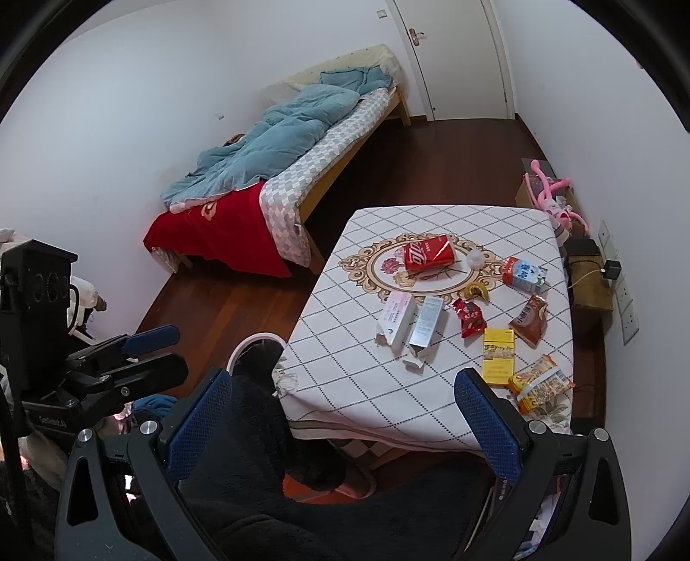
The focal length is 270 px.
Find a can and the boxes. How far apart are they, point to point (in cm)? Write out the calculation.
Can: pixel (428, 255), depth ≈ 50.7 cm
Boxes: pixel (397, 317), depth ≈ 46.1 cm
Difference across the image ≈ 13.9 cm
Depth difference = 50.7 − 46.1 = 4.6 cm
Straight-line distance = √(difference across the image² + depth difference²) = √(13.9² + 4.6²) = 14.6 cm
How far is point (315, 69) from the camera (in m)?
1.952
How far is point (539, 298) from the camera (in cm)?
38.8
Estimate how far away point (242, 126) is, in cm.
224.2
